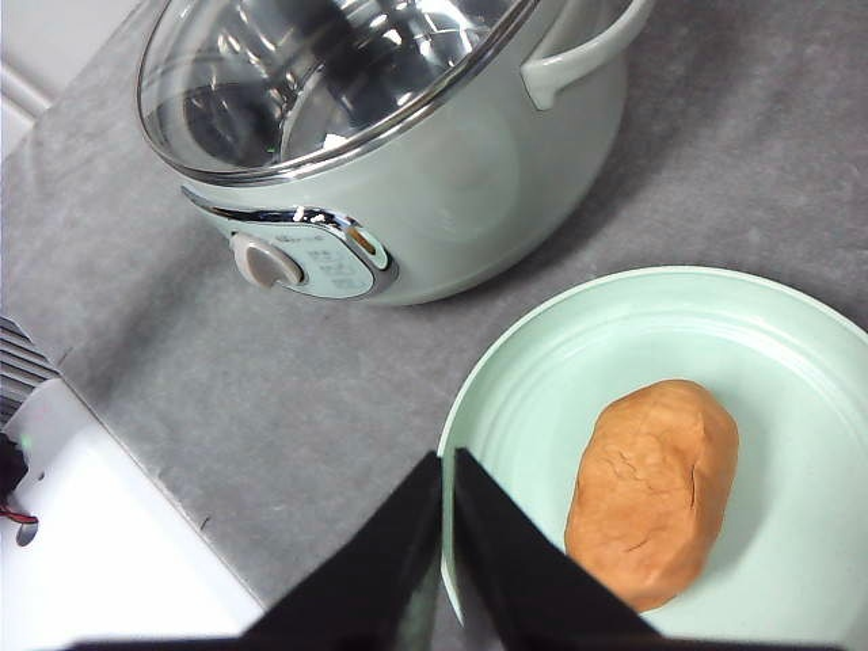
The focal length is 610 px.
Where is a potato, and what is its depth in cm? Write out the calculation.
Pixel: (661, 453)
Opposite edges: (577, 474), (723, 511)
Apparent size = √((723 - 577)² + (511 - 474)²) = 151 px
Actual size ≈ 5.5 cm
Distance = focal length · actual size / apparent size = 610 · 5.5 / 151 = 22.2 cm
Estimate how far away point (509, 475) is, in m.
0.298
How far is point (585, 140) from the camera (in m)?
0.295
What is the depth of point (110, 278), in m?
0.511
